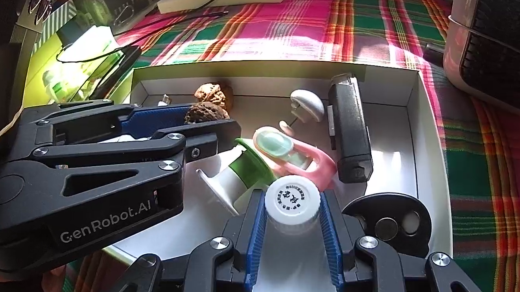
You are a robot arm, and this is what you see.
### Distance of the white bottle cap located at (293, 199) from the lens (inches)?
Roughly 4.4 in.

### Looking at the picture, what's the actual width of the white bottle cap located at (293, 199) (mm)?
Roughly 26 mm.

